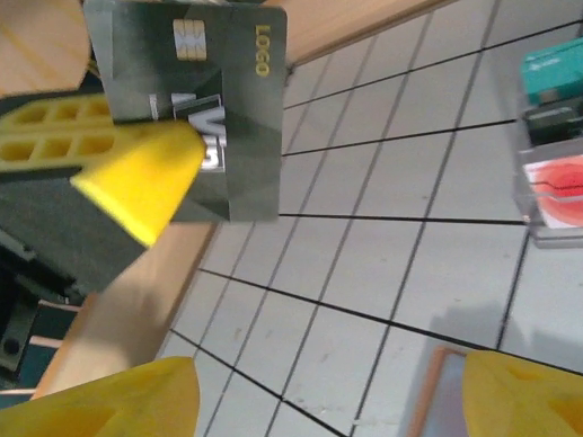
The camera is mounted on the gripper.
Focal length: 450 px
The dark grey card at 211,87 lies at roughly 138 mm from the camera.
Subtracting the depth of point 579,233 from that of point 466,81 gives 163 mm.
Measured from the camera, point 354,336 is 406 mm away.
Of point 149,95 and point 15,337, the one nearer the lens is point 149,95.
Measured in 3D, the distance from point 579,233 to the dark grey card at 211,87 is 269 mm.
The distance between the lens and point 562,342 is 271 mm.
In the real scene, point 466,81 and point 354,336 are separated by 282 mm, point to point.
The actual distance between point 105,347 and point 149,95 is close to 681 mm.
